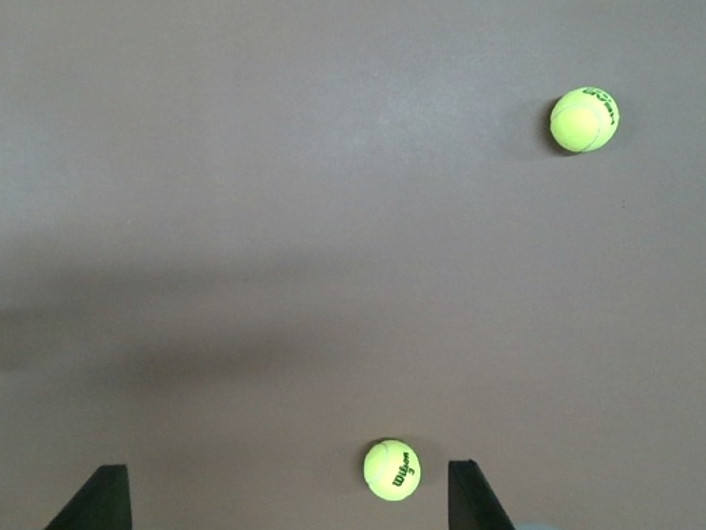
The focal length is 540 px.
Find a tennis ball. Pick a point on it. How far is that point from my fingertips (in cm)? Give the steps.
Where the fingertips would meet: at (289, 470), depth ≈ 16.4 cm
Tennis ball: at (584, 117), depth ≈ 55.2 cm
Ahead = object depth − fingertip depth = 55.2 − 16.4 = 38.8 cm
Right of the fingertips ≈ 27.7 cm
Down from the fingertips ≈ -21.9 cm
Straight-line distance = √(ahead² + right² + down²) = √(38.8² + 27.7² + (-21.9)²) = 52.5 cm
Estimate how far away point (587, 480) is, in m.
0.687
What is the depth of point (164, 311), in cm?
65.7
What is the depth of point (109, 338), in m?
0.665
